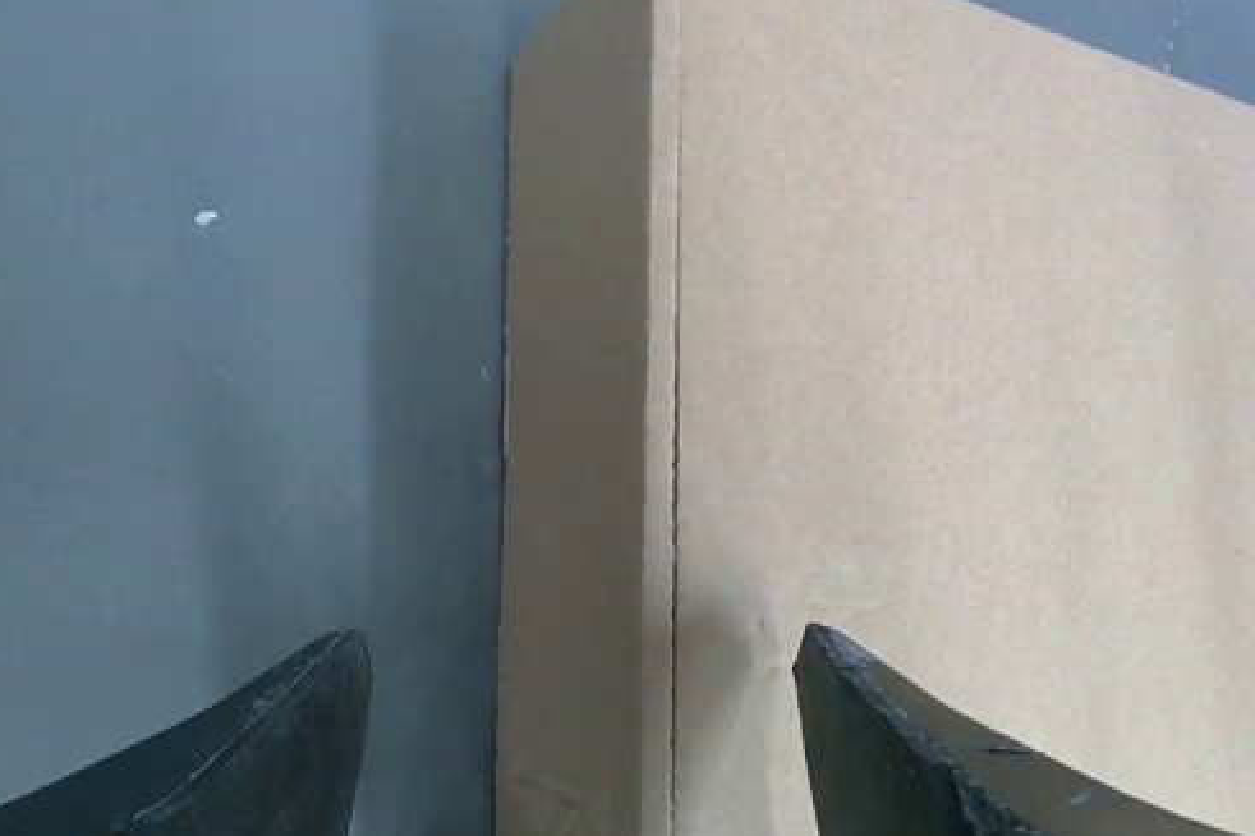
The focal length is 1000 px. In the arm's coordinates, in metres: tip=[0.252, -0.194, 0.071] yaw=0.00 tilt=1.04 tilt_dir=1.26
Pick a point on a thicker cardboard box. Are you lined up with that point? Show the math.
Thicker cardboard box: pixel (936, 331)
Where the gripper would land if it went straight down: (448, 646)
Gap right in the image ≈ 0.069 m
Gap up in the image ≈ 0.057 m
Image right, in the arm's axes = (cos(yaw), sin(yaw)) = (cos(0.00), sin(0.00)) = (1.000, 0.000)
Image up, in the arm's axes = (-sin(yaw), cos(yaw)) = (0.000, 1.000)
Move = gap right * image right + gap up * image up = 0.069 * (1.000, 0.000) + 0.057 * (0.000, 1.000) = (0.069, 0.057) m
Goal = tip + move = (0.252, -0.194) + (0.069, 0.057) = (0.321, -0.137) m
Length of the move = sqrt(0.069^2 + 0.057^2) = 0.089 m
Lined up (within 0.02 m)? 0.089 >= 0.02, so no
